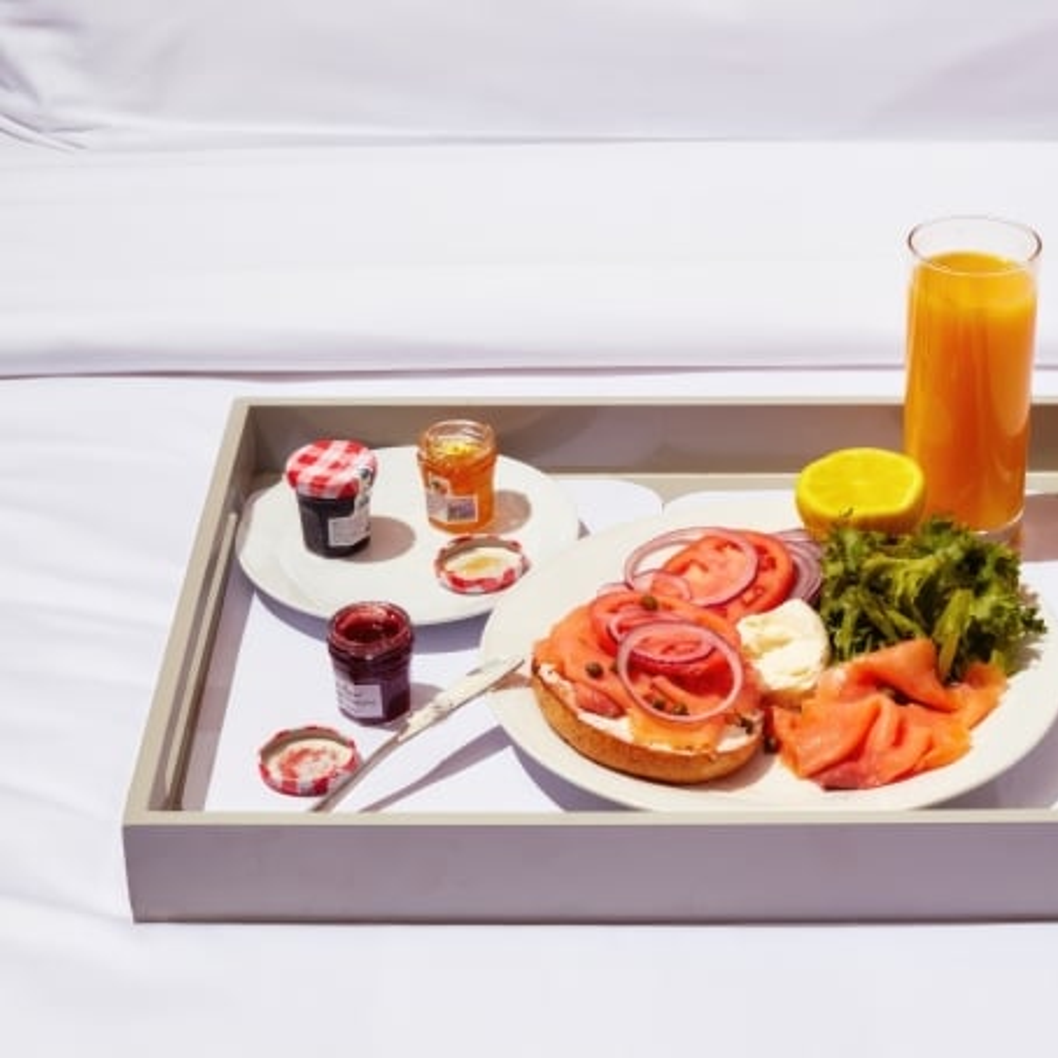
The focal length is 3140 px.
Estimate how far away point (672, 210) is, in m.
1.73
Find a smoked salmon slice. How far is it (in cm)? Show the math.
Position in the image: (884, 718)
Edge pixels: (777, 746), (1005, 683)
Size in pixels = √((1005 − 777)² + (746 − 683)²) = 237 px
Physical size ≈ 9.9 cm
Depth = focal length × physical size / size in pixels = 3140 × 9.9 / 237 = 131.2 cm
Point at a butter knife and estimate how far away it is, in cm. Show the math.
Position in the image: (427, 718)
Edge pixels: (311, 809), (520, 656)
Size in pixels = √((520 − 311)² + (809 − 656)²) = 259 px
Physical size ≈ 11.2 cm
Depth = focal length × physical size / size in pixels = 3140 × 11.2 / 259 = 135.8 cm
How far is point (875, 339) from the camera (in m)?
1.65
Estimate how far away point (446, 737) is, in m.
1.37
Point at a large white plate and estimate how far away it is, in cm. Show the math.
Position in the image: (767, 770)
Edge pixels: (483, 635), (1033, 746)
Size in pixels = √((1033 − 483)² + (746 − 635)²) = 561 px
Physical size ≈ 23.9 cm
Depth = focal length × physical size / size in pixels = 3140 × 23.9 / 561 = 133.8 cm
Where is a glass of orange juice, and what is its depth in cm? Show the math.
Position in the image: (972, 367)
Edge pixels: (970, 217), (975, 530)
Size in pixels = √((975 − 970)² + (530 − 217)²) = 313 px
Physical size ≈ 14.7 cm
Depth = focal length × physical size / size in pixels = 3140 × 14.7 / 313 = 147.5 cm
